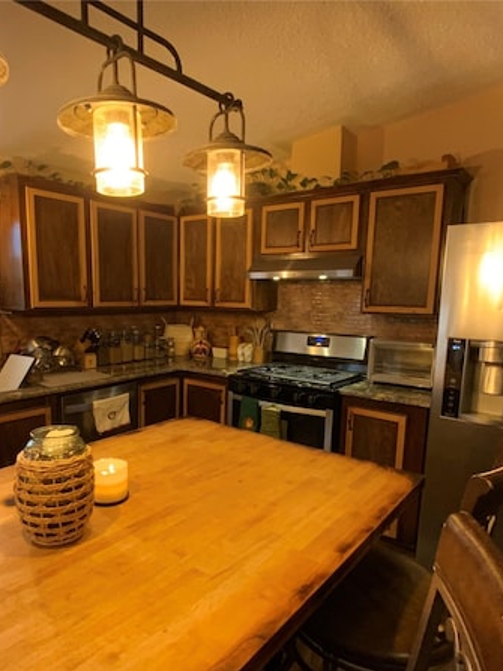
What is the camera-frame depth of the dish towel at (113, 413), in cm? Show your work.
Opposite edges: (128, 392), (98, 433)
Physical size across the view ≈ 33.1 cm
Size in the image = √((128 − 98)² + (433 − 392)²) = 51 px
Focal length ≈ 460 px
Depth = focal length × physical size ÷ size in the image = 460 × 33.1 ÷ 51 = 298.5 cm
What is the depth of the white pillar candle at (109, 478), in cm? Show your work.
Opposite edges: (111, 457), (111, 505)
Physical size across the view ≈ 12.7 cm
Size in the image = 505 − 457 = 48 px
Depth = focal length × physical size ÷ size in the image = 460 × 12.7 ÷ 48 = 121.7 cm
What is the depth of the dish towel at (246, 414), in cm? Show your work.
Opposite edges: (250, 397), (247, 430)
Physical size across the view ≈ 21.6 cm
Size in the image = √((250 − 247)² + (430 − 397)²) = 33 px
Depth = focal length × physical size ÷ size in the image = 460 × 21.6 ÷ 33 = 301.1 cm
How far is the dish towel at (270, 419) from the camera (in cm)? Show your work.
Opposite edges: (271, 404), (271, 436)
Physical size across the view ≈ 20.3 cm
Size in the image = 436 − 404 = 32 px
Depth = focal length × physical size ÷ size in the image = 460 × 20.3 ÷ 32 = 291.8 cm
